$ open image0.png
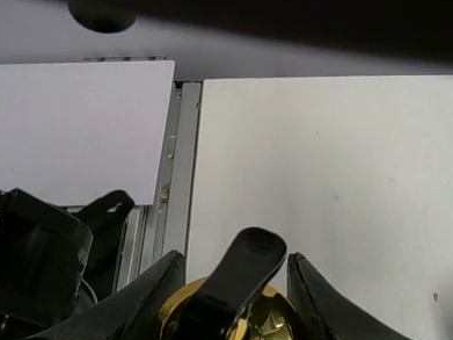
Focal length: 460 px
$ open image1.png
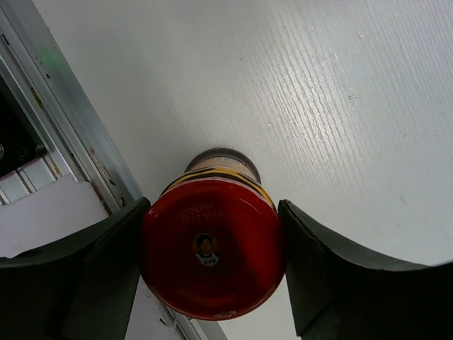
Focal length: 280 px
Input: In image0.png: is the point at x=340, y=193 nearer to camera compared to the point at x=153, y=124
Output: yes
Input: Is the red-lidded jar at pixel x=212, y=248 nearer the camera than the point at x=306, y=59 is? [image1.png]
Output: yes
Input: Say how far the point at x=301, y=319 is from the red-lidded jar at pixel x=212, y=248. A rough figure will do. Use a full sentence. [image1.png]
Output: Going straight from the point at x=301, y=319 to the red-lidded jar at pixel x=212, y=248 covers 0.04 m.
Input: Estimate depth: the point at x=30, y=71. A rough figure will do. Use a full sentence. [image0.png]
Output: Seen from the camera, the point at x=30, y=71 lies at a depth of 0.54 m.
